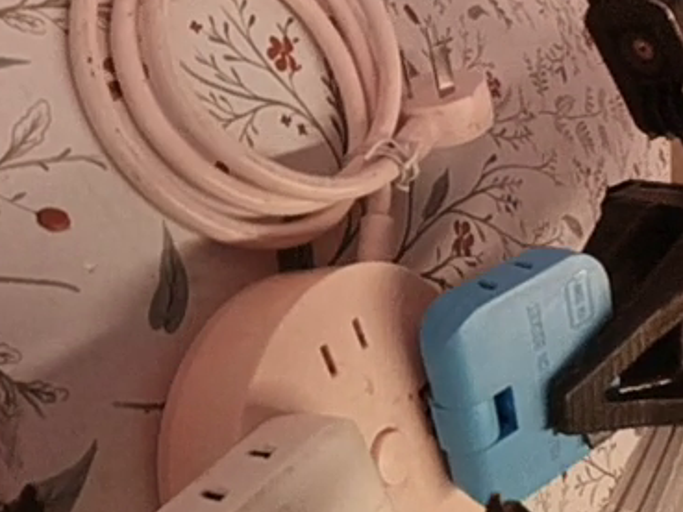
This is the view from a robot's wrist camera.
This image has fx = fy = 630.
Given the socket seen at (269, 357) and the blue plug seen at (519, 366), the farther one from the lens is the blue plug.
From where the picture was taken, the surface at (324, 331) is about 6 in away.
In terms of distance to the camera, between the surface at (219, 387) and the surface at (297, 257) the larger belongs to the surface at (297, 257).
